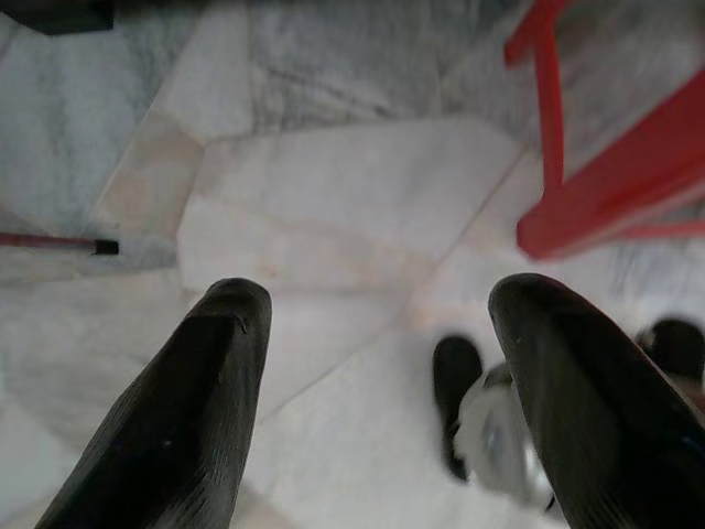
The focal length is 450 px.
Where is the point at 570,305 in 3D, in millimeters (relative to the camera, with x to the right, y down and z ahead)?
(38, 7, 79)

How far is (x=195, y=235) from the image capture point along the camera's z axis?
2.257 ft

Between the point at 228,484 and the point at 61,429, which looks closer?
the point at 228,484

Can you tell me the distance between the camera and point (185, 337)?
71 mm

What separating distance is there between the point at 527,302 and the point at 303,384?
1.934ft

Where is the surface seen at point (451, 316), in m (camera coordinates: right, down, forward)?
(0.137, 0.075, 0.635)

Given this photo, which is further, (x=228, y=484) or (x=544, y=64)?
(x=544, y=64)

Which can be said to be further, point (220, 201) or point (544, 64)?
point (220, 201)

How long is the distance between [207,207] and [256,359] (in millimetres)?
649

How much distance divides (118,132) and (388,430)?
2.078 ft

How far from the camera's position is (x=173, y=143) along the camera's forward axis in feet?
2.341

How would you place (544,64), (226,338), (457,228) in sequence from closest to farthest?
(226,338), (544,64), (457,228)

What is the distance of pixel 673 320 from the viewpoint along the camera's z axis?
0.585 m

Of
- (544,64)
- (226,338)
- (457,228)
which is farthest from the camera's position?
(457,228)

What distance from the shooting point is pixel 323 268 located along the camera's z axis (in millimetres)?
663

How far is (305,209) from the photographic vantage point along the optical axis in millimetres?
677

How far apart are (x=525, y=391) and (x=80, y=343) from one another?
76.1cm

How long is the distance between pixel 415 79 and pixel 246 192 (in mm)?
312

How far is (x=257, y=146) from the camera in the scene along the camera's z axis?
2.287 feet

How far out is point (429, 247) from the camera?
2.135ft

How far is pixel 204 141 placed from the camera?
70.8 cm

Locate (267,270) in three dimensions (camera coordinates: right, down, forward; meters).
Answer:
(-0.132, 0.009, 0.671)

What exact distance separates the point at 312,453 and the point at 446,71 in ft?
1.963
